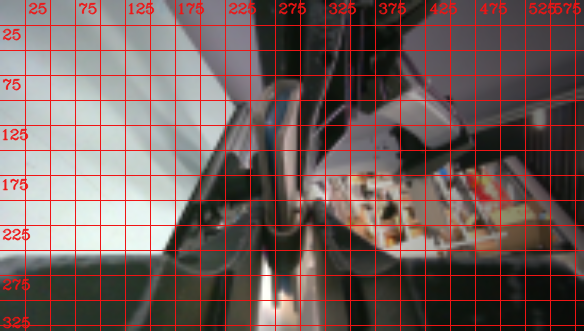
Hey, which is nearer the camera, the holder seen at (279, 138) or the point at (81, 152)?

The nearer one is the holder seen at (279, 138).

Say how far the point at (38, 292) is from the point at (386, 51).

That's roughly 30.1 cm.

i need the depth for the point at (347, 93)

Approximately 20.7 cm.

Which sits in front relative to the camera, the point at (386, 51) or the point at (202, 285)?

The point at (202, 285) is in front.

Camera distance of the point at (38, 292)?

3.2 cm from the camera.

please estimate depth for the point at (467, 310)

3.1 cm from the camera.

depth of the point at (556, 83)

Somewhere near 70.6 cm.

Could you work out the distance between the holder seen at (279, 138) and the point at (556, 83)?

89.3 cm or so.

